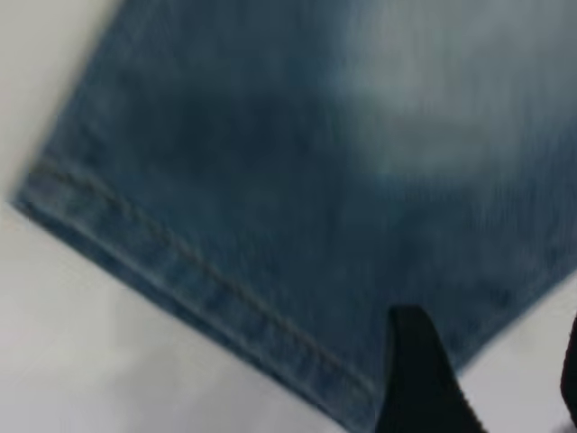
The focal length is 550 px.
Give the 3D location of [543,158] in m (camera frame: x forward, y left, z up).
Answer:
(0.222, -0.099, 0.026)

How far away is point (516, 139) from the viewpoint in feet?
0.716

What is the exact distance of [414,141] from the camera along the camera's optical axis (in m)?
0.213

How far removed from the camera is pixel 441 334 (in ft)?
0.779

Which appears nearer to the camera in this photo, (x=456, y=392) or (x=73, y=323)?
(x=456, y=392)

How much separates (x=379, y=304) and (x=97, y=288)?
11.3cm

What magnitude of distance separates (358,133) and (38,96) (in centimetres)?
11.6

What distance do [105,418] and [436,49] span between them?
0.193 m

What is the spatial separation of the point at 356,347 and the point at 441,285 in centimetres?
4.4

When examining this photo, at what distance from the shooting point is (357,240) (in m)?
0.224

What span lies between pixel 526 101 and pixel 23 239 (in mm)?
197

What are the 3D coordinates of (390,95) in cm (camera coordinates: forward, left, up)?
(20.8, -3.6, 4.8)

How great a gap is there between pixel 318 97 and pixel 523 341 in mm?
143

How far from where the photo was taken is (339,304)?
22.9 cm

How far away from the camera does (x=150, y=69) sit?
0.195 m

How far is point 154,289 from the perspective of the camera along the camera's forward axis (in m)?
0.214

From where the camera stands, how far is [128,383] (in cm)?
22.1

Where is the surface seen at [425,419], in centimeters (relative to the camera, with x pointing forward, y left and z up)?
(8.1, -1.9, -2.8)

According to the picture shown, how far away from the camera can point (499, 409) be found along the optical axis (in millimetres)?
258

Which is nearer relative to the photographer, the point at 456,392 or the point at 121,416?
the point at 456,392
